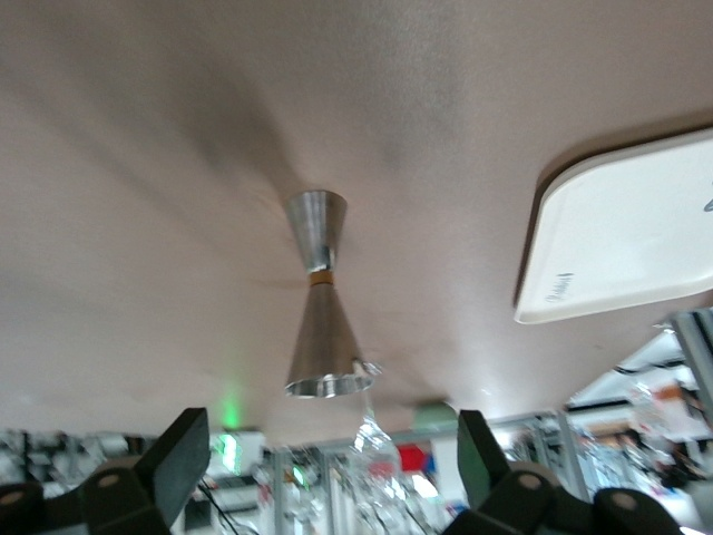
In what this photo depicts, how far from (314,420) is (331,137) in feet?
3.52

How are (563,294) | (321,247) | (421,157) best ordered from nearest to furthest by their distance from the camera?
(421,157), (321,247), (563,294)

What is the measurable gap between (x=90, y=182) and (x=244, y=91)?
0.350 feet

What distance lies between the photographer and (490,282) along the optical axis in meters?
0.42

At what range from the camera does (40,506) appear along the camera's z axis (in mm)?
99

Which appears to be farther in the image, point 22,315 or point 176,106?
point 22,315

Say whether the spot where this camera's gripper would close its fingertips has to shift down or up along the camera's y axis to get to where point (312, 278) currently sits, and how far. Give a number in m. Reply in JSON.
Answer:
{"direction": "up", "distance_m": 0.059}

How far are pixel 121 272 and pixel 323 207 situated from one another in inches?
6.72

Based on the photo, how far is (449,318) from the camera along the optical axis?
0.51 meters

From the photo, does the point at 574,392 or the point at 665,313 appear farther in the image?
the point at 574,392

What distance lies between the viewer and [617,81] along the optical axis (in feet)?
0.68

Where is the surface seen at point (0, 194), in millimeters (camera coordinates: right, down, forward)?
(-195, -42, 232)

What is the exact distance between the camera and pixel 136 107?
0.627ft

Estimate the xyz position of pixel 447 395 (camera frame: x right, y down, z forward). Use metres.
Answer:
(0.207, 0.292, 1.026)

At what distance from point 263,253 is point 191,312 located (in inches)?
5.30

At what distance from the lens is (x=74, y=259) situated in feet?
0.98

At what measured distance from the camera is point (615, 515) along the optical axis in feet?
0.30

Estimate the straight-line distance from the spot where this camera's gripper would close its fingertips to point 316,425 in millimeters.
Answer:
1188

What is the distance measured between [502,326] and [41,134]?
0.51 m

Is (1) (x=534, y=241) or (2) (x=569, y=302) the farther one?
(2) (x=569, y=302)

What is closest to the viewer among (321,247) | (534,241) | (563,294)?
(321,247)

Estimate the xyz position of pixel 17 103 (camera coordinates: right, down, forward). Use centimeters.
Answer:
(-14.6, -7.2, 18.2)

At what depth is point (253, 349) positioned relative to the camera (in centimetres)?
53.4

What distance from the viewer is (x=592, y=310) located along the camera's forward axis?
1.661 feet

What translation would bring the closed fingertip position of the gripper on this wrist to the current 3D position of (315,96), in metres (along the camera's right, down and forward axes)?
(-0.010, -0.143, 0.033)

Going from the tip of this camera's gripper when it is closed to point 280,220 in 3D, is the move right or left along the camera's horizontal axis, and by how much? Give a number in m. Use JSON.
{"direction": "left", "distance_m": 0.042}

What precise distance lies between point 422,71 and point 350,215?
4.58 inches
